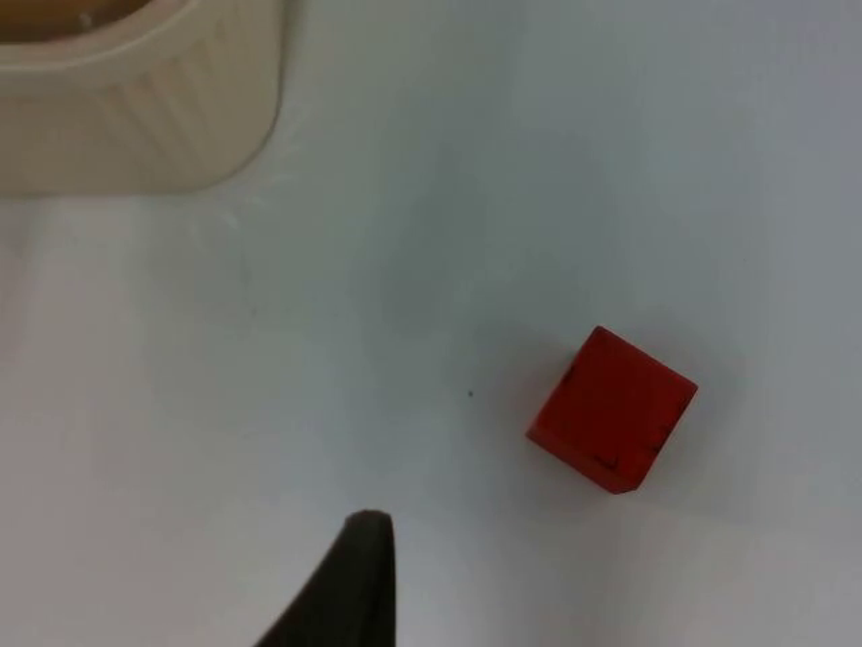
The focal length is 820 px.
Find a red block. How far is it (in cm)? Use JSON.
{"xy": [609, 418], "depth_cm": 33.5}
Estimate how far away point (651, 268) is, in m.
0.407
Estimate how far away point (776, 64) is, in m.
0.430
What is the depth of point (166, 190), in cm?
42.0
